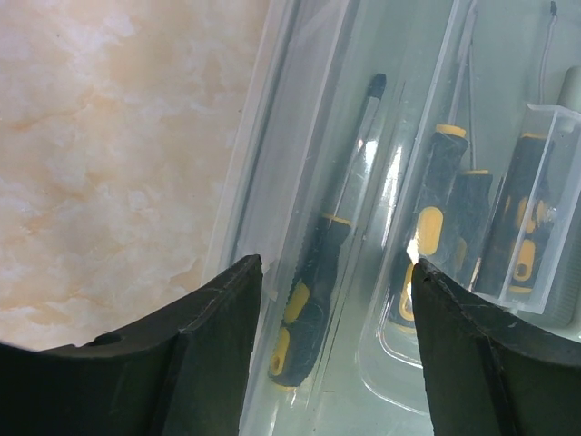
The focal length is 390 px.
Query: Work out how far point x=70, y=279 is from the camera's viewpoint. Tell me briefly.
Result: Point x=70, y=279 has a depth from the camera of 0.323 m.
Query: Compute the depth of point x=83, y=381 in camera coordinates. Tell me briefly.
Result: From the lens, point x=83, y=381 is about 0.049 m away.
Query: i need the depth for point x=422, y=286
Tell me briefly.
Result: The distance between the lens and point x=422, y=286 is 0.124 m.
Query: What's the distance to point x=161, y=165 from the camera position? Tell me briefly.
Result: Looking through the camera, point x=161, y=165 is about 0.322 m away.
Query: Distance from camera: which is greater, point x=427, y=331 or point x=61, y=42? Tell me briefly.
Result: Of point x=427, y=331 and point x=61, y=42, the camera is farther from point x=61, y=42.
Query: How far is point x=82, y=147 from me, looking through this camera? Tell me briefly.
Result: The z-distance from the camera to point x=82, y=147 is 0.312 m.
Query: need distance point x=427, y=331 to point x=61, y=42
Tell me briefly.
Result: Between point x=427, y=331 and point x=61, y=42, the distance is 0.319 m.
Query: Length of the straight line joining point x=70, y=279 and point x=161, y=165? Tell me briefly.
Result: The real-world distance between point x=70, y=279 and point x=161, y=165 is approximately 0.112 m.
